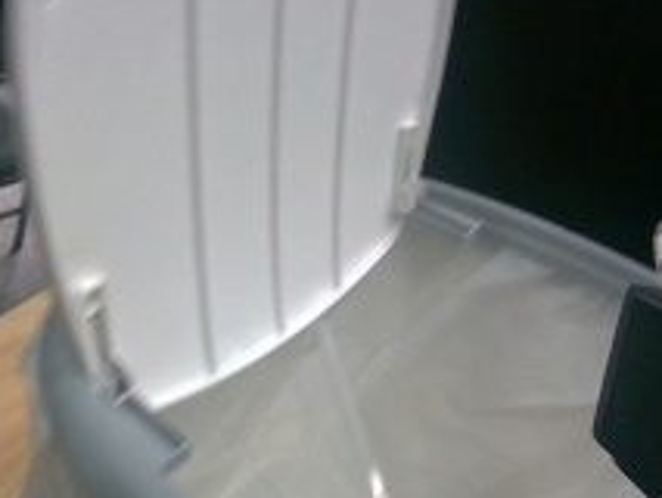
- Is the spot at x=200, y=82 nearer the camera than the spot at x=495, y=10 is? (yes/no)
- Yes.
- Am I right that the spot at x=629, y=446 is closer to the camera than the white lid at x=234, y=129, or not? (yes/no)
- Yes.
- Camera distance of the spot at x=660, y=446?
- 8.4 cm.
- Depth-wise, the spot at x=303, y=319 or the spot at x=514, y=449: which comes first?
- The spot at x=303, y=319.
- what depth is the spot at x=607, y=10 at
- 119.1 cm.
